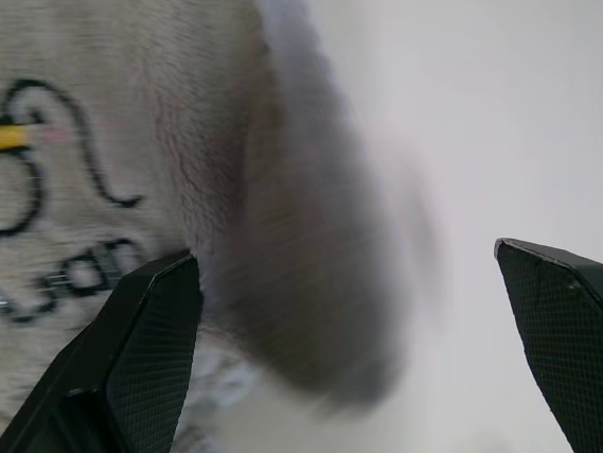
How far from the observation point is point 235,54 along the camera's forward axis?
0.10 meters

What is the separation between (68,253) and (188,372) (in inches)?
1.39

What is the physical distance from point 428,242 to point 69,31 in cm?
12.2

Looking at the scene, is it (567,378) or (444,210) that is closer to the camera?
(567,378)

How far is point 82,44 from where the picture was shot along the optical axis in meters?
0.09

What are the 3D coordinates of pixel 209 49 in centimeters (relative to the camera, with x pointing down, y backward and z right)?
(-4.2, -10.2, -2.2)

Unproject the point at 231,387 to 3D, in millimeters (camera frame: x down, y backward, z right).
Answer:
(39, -100, -17)

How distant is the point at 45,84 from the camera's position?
87mm

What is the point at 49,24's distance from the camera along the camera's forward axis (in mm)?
88

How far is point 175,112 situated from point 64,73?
0.92 inches

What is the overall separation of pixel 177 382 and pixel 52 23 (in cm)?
7.7

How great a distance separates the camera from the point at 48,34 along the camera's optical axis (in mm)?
88

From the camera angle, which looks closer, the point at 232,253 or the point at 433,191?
the point at 232,253

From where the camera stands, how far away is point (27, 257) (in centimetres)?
8.3

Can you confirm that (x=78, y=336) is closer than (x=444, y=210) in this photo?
Yes

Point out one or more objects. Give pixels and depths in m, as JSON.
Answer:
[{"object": "embroidery", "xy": [40, 173], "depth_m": 0.086}]

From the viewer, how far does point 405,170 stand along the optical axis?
0.15 meters

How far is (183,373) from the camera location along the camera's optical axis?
0.08m
